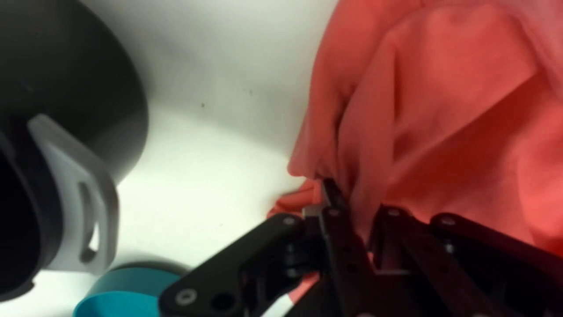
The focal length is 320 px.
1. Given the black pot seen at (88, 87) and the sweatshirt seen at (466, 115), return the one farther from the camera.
the sweatshirt
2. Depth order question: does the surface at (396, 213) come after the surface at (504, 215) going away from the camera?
no
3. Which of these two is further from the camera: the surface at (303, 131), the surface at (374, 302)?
The surface at (303, 131) is the more distant one.
